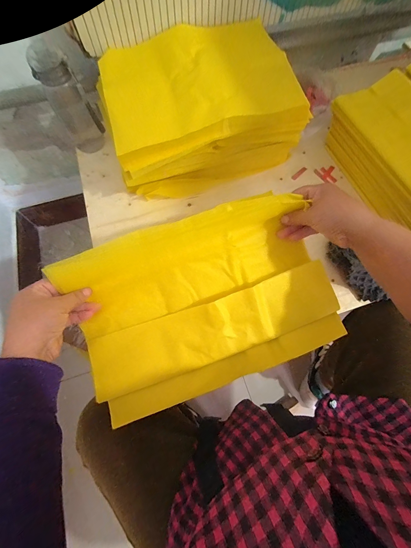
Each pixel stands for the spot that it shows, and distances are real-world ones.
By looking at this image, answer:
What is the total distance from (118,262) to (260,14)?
0.632m

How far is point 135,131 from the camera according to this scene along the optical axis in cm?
42.2

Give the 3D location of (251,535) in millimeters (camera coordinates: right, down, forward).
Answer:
(35, 202, 186)

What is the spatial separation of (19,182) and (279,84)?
831mm

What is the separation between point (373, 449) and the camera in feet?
0.741

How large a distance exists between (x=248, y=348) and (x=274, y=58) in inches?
21.05

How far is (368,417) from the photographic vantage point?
14.58 inches

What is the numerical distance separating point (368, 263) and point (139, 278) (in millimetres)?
303

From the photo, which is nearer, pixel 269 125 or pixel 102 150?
pixel 269 125

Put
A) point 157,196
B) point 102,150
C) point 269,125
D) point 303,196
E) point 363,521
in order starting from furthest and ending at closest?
point 102,150 → point 157,196 → point 269,125 → point 303,196 → point 363,521

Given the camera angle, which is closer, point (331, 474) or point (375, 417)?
point (331, 474)

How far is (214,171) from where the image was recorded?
0.512 meters

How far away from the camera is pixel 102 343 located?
335 millimetres

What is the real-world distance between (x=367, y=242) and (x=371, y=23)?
810mm

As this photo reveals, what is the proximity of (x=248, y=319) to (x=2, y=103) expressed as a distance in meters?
0.722

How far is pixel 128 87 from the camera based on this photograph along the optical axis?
17.87 inches

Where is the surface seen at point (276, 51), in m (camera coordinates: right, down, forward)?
(0.139, -0.436, 0.473)

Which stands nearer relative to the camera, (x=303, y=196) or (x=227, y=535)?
(x=227, y=535)

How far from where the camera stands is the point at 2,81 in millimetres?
571

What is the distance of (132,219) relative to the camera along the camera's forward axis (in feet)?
1.677

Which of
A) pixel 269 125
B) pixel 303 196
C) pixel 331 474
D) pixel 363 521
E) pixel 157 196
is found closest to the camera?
pixel 363 521

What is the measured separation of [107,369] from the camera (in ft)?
1.081

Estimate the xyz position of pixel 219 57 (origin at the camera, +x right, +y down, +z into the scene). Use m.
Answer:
(0.027, -0.414, 0.461)
